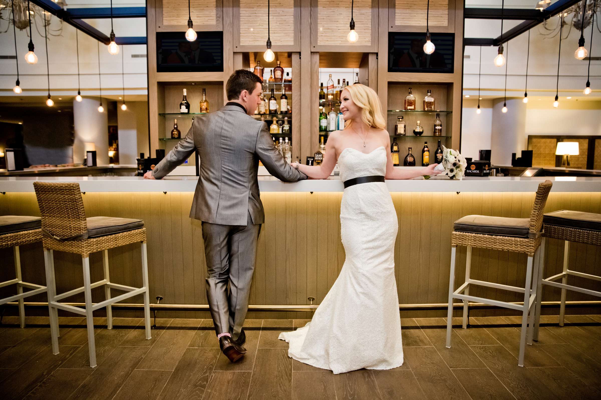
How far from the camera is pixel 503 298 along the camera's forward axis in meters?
3.13

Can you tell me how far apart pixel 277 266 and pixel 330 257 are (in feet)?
1.43

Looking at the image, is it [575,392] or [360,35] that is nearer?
[575,392]

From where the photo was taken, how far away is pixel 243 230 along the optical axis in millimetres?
2338

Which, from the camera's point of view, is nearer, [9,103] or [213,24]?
[213,24]

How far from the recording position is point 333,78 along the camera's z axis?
7219 mm

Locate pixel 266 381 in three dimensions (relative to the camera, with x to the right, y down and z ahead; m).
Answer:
(-0.20, 1.06, 2.19)

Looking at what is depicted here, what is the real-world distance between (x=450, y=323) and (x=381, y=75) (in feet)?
8.97

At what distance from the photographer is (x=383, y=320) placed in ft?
7.46

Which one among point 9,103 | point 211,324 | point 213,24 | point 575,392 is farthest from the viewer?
point 9,103

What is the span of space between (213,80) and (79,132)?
8398mm

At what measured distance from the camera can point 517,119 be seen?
33.6 ft

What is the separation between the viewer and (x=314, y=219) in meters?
2.98

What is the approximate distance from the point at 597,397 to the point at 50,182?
3.65 meters

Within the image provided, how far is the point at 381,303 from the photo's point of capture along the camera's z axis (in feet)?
7.47

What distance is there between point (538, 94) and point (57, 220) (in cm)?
1098

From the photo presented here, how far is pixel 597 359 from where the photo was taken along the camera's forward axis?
2.49 m

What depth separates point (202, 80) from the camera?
13.6ft

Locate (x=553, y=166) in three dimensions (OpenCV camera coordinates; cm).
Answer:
(783, -104, 1159)

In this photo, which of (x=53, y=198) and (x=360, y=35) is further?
(x=360, y=35)

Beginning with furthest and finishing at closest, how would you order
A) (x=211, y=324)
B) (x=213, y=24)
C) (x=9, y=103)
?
(x=9, y=103)
(x=213, y=24)
(x=211, y=324)

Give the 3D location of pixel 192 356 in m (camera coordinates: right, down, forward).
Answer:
(-0.72, 1.04, 2.48)

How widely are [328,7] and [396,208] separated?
2445mm
